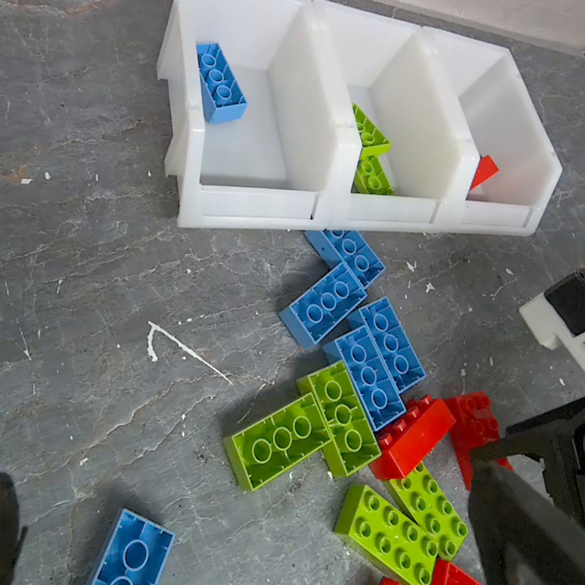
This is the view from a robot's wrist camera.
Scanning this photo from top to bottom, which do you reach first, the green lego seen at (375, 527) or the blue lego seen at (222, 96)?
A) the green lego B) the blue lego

B

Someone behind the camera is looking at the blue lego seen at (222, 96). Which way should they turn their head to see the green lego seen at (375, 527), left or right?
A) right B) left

A

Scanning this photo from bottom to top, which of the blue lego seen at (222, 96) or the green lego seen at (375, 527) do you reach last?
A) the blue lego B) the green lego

A

